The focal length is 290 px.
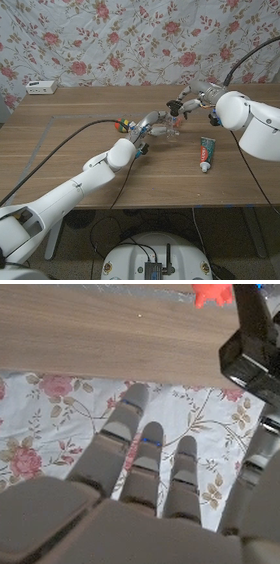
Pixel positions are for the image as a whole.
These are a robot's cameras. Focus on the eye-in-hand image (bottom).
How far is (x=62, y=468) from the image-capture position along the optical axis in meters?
0.63

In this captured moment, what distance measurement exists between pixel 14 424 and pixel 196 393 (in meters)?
0.37

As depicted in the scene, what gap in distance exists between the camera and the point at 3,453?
0.64 metres

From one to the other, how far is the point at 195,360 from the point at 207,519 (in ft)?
1.00

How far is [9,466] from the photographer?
24.85 inches

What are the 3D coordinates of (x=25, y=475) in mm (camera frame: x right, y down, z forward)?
(-211, 95, 627)

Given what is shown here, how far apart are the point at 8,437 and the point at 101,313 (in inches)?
12.77

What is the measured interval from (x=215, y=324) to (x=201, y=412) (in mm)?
236

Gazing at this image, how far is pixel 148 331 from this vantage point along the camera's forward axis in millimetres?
474

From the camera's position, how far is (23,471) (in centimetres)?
62.8

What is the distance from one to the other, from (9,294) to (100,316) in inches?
4.30

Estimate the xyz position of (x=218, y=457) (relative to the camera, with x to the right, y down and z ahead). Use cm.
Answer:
(17.6, 6.8, 62.0)

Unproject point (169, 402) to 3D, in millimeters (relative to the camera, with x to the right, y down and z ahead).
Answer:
(69, -43, 648)

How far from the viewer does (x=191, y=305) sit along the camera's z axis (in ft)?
1.34

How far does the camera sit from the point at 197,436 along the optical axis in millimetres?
632

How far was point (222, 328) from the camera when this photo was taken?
0.44m

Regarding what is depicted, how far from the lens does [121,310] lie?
439 mm

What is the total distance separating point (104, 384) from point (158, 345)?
0.19 meters
